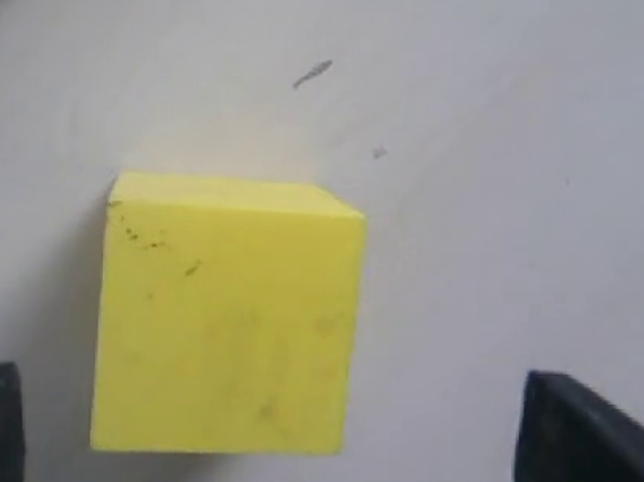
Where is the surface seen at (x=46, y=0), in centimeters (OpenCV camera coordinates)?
(-7.7, -6.7, 21.2)

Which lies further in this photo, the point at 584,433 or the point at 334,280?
the point at 334,280

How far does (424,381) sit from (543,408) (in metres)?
0.144

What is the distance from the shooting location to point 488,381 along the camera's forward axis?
261 mm

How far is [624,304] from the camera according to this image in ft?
0.871

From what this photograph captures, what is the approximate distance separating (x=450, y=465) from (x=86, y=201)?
0.145 metres

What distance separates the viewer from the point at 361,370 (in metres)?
0.251

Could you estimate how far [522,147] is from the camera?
0.249m

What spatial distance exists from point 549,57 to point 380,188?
0.066 m

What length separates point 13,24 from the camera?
211mm

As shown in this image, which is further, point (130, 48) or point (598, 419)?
point (130, 48)

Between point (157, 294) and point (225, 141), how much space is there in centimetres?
10.3

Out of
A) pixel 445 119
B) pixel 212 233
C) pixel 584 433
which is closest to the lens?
pixel 584 433

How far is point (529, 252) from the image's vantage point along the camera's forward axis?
10.06 inches

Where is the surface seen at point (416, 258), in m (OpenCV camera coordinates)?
(0.030, 0.005, 0.248)

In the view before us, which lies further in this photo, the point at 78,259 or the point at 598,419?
the point at 78,259

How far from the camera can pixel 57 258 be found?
0.225m

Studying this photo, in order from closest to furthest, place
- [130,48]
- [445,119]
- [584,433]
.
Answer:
[584,433] < [130,48] < [445,119]

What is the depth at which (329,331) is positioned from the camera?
14.2 centimetres

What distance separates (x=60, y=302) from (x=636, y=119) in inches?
7.39

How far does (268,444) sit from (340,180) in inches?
4.45

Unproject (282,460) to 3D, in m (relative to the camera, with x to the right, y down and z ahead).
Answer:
(-0.013, 0.070, 0.251)

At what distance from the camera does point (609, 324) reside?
26.6cm
